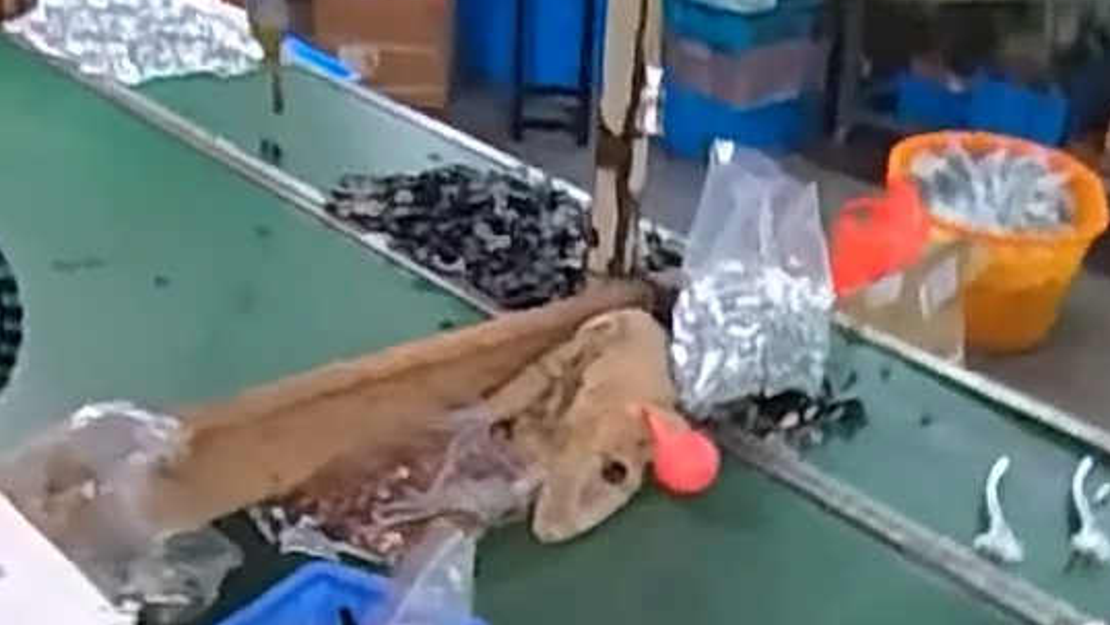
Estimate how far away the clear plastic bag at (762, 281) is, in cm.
126.9
